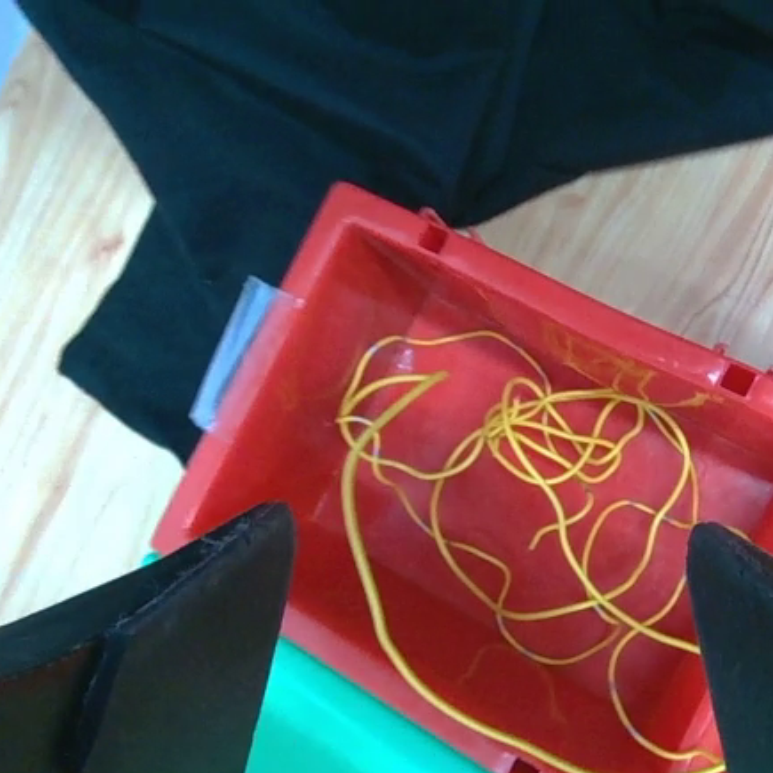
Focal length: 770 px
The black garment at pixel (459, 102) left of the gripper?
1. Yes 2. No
1
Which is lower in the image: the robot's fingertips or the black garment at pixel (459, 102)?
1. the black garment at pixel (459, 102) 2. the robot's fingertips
2
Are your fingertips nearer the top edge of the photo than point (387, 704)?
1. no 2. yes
2
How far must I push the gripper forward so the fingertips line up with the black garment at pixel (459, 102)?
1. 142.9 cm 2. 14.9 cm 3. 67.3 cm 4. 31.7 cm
2
